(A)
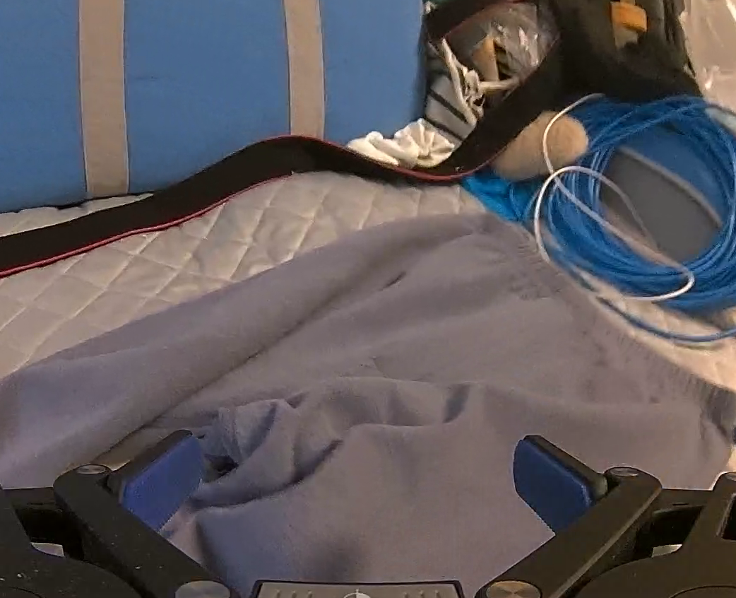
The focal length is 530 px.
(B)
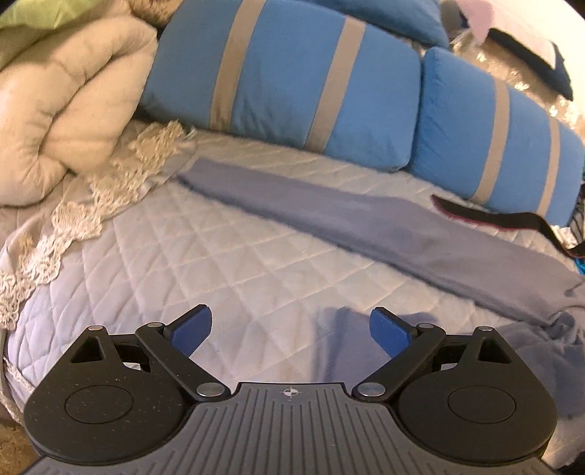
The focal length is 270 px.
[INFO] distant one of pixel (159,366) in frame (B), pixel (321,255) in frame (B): pixel (321,255) in frame (B)
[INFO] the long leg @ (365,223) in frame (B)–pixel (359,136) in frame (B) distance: 0.232m
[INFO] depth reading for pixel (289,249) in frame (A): 0.436m
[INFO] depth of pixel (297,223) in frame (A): 0.460m
